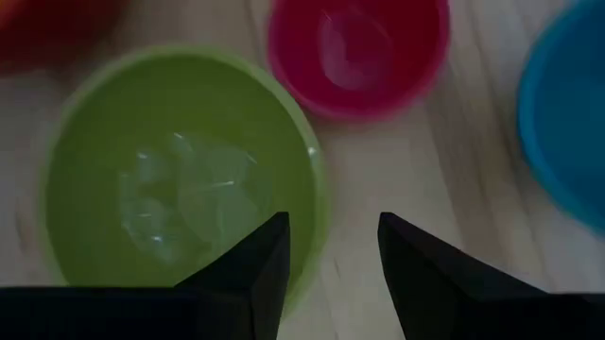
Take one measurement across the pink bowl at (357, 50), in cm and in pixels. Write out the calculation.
Actual size ~ 11.1 cm
Opposite edges: (269, 60), (442, 60)
Size in pixels = 442 - 269 = 173 px
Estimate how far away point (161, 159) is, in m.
0.240
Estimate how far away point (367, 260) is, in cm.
24.5
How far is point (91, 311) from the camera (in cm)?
3.6
